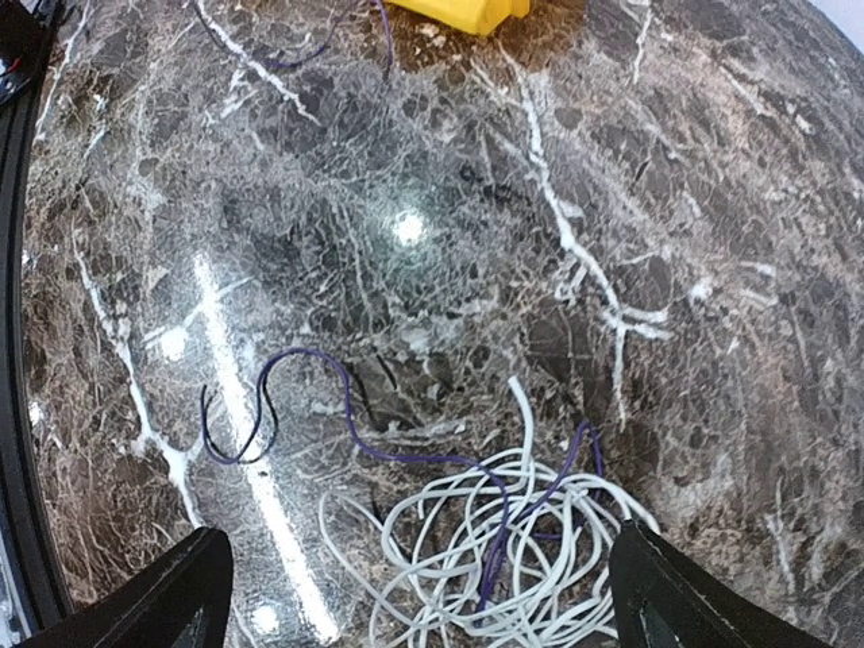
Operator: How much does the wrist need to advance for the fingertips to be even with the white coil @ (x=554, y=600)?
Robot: Around 3.7 cm forward.
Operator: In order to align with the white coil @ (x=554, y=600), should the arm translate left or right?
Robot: Right.
